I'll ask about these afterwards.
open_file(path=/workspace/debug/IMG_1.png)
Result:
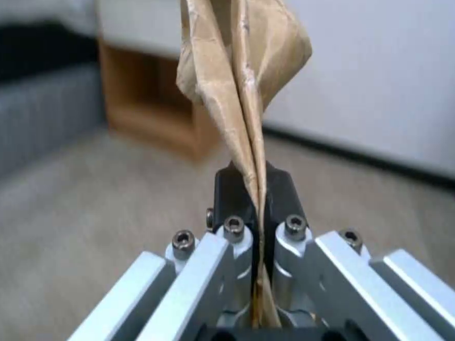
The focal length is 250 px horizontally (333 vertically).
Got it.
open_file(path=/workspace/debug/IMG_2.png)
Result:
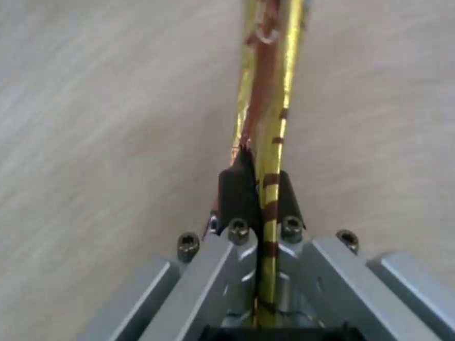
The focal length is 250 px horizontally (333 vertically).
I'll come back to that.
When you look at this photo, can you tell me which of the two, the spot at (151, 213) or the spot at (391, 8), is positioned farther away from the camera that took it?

the spot at (391, 8)

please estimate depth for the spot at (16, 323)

~12.6 cm

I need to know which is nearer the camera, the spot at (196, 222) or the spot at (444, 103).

the spot at (196, 222)

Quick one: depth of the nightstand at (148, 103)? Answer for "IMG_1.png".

~107.8 cm

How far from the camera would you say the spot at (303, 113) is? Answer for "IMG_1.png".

~99.6 cm

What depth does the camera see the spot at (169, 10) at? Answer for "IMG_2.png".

~18.4 cm

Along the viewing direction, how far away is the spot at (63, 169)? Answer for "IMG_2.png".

~14.7 cm

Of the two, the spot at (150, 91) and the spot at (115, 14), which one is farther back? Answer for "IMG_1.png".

the spot at (150, 91)

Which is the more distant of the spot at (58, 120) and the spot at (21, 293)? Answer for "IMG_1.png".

the spot at (58, 120)

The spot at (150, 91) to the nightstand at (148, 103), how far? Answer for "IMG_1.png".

~6.9 cm

